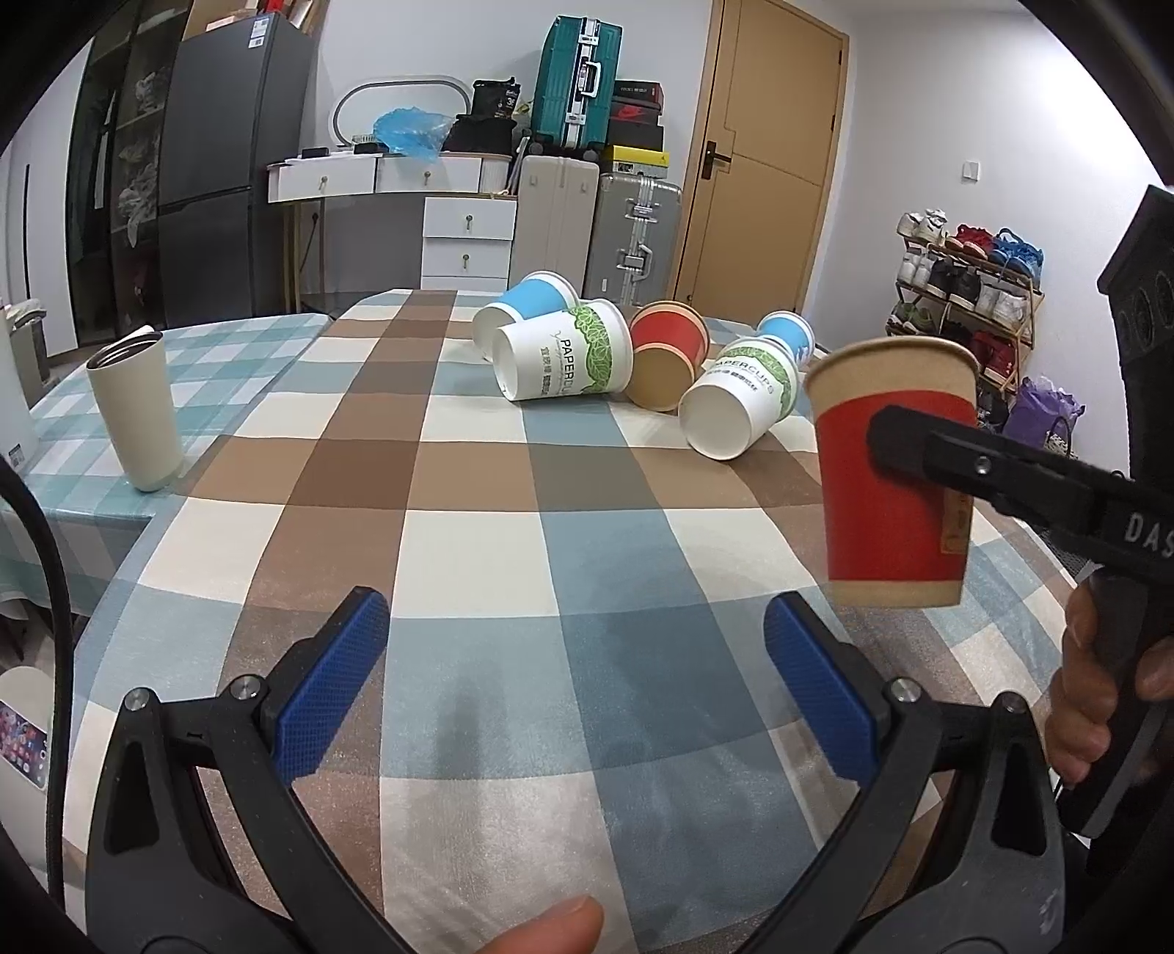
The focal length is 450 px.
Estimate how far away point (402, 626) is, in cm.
15.4
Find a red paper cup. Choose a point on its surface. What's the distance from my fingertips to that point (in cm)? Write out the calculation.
Where the fingertips would meet: pixel (576, 583), depth: about 13.1 cm
Red paper cup: pixel (666, 323), depth: about 34.6 cm
Forward = object depth - fingertip depth = 34.6 - 13.1 = 21.5 cm
Right of the fingertips: about 7.2 cm
Down from the fingertips: about -14.9 cm
Straight-line distance = sqrt(forward^2 + right^2 + down^2) = sqrt(21.5^2 + 7.2^2 + (-14.9)^2) = 27.1 cm
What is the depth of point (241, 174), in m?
1.08
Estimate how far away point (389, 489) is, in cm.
22.0
